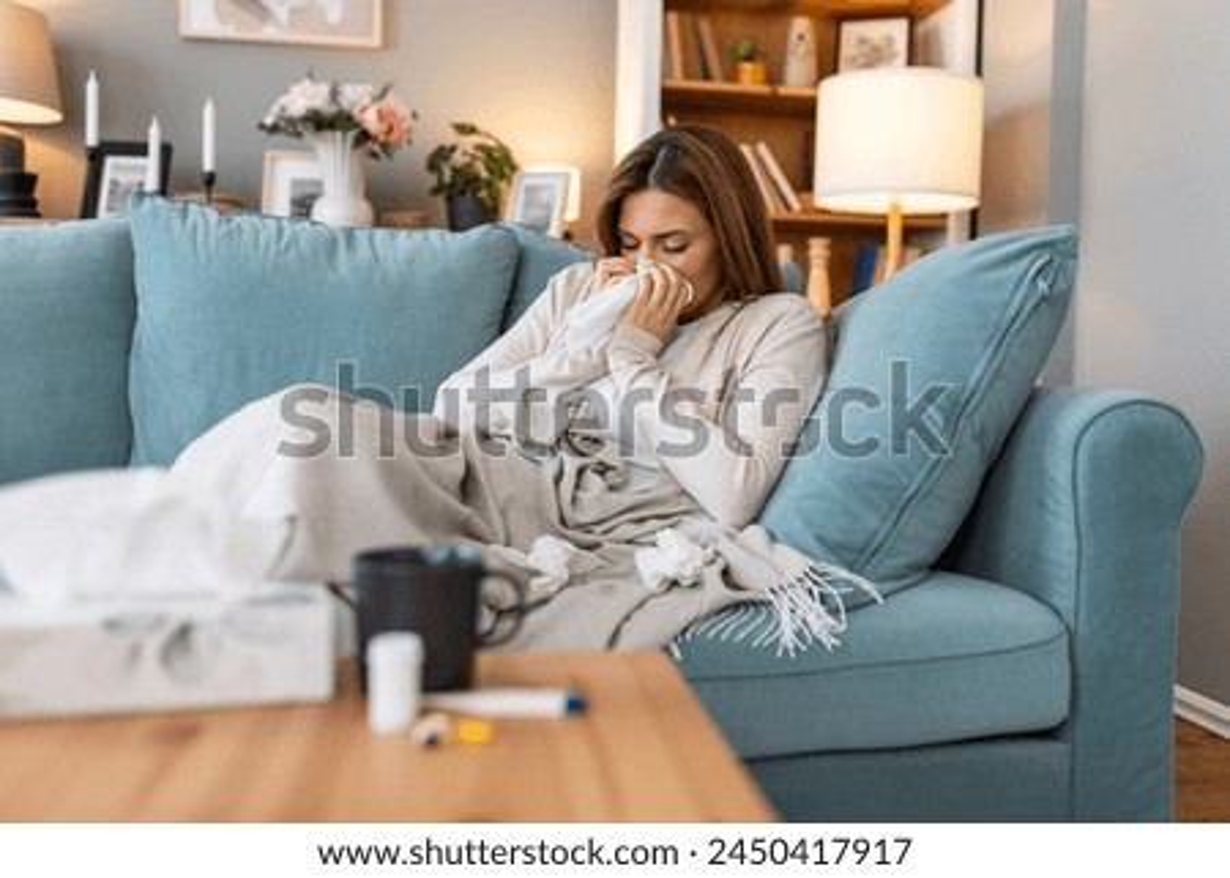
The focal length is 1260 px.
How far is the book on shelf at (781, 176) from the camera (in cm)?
327.5
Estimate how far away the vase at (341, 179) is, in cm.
277.7
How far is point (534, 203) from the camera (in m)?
3.139
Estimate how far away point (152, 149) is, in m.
2.869
